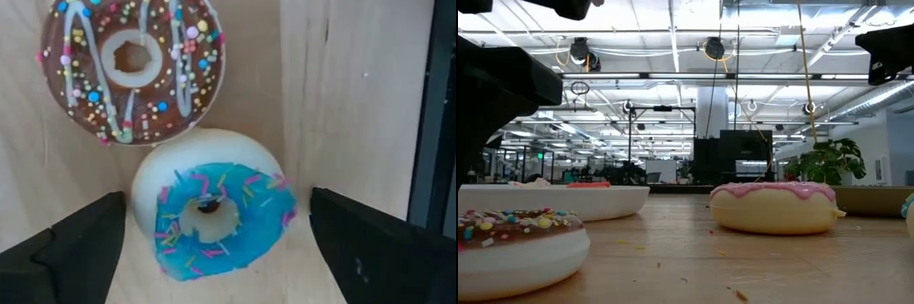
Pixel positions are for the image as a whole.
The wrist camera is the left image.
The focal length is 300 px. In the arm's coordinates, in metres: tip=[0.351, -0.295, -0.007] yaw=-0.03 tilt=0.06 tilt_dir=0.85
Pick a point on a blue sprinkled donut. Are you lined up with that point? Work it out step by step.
Blue sprinkled donut: pixel (211, 208)
Spot straight below the gripper: (214, 197)
Error right in the image ~ -0.002 m
Error up in the image ~ 0.001 m
Image right, in the arm's axes = (cos(yaw), sin(yaw)) = (cos(-0.03), sin(-0.03)) = (1.000, -0.030)
Image up, in the arm's axes = (-sin(yaw), cos(yaw)) = (0.030, 1.000)
Move = error right * image right + error up * image up = -0.002 * (1.000, -0.030) + 0.001 * (0.030, 1.000) = (-0.002, 0.001) m
Target = tip + move = (0.351, -0.295) + (-0.002, 0.001) = (0.349, -0.294) m
Distance to move = sqrt((-0.002)**2 + 0.001**2) = 0.002 m
Lined up (within 0.02 m)? 0.002 < 0.02, so yes
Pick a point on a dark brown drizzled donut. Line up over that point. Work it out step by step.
Dark brown drizzled donut: pixel (130, 58)
Spot straight below the gripper: (214, 197)
Error right in the image ~ -0.025 m
Error up in the image ~ 0.049 m
Image right, in the arm's axes = (cos(yaw), sin(yaw)) = (cos(-0.03), sin(-0.03)) = (1.000, -0.030)
Image up, in the arm's axes = (-sin(yaw), cos(yaw)) = (0.030, 1.000)
Move = error right * image right + error up * image up = -0.025 * (1.000, -0.030) + 0.049 * (0.030, 1.000) = (-0.024, 0.050) m
Target = tip + move = (0.351, -0.295) + (-0.024, 0.050) = (0.327, -0.245) m
Distance to move = sqrt((-0.024)**2 + 0.050**2) = 0.055 m
Lined up to begin with (within 0.02 m)? 0.055 >= 0.02, so no
